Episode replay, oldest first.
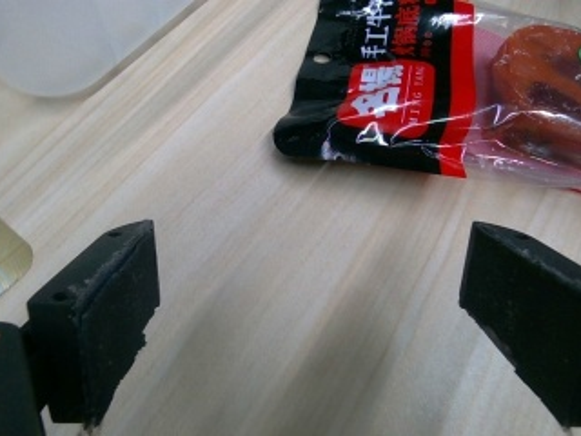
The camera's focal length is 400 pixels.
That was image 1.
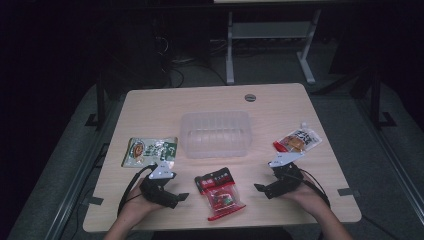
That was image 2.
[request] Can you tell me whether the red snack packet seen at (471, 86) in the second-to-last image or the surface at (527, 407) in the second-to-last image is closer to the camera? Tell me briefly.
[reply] The surface at (527, 407) in the second-to-last image sits closer.
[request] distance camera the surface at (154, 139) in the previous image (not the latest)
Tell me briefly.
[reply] It's roughly 149 millimetres from the lens.
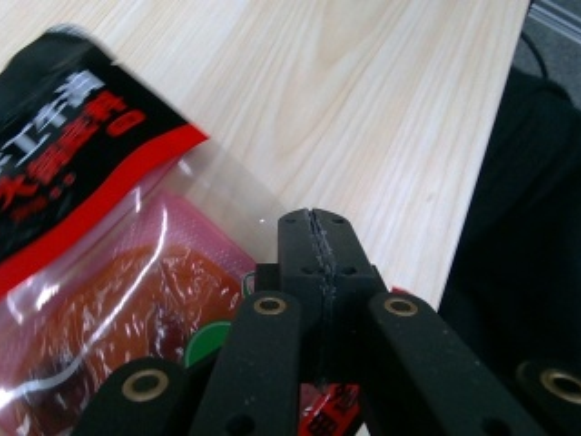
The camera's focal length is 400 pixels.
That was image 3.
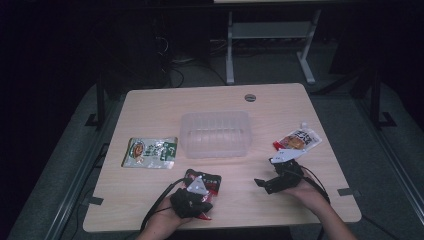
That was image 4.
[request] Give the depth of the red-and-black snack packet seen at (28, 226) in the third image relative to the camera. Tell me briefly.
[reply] The red-and-black snack packet seen at (28, 226) in the third image sits about 100 millimetres away.
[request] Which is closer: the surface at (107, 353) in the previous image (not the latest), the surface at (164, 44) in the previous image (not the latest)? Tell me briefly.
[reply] The closer one is the surface at (107, 353) in the previous image (not the latest).
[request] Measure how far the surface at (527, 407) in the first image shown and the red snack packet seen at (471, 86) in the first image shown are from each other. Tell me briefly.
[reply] About 110 millimetres.
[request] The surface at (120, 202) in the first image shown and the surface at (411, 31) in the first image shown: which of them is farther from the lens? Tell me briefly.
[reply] The surface at (411, 31) in the first image shown, by depth.
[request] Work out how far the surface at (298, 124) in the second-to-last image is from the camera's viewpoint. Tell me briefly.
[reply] It's 140 millimetres away.
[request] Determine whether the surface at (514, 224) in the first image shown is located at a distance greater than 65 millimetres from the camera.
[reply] Yes
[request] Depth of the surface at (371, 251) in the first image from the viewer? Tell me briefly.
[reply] 137 millimetres from the camera.
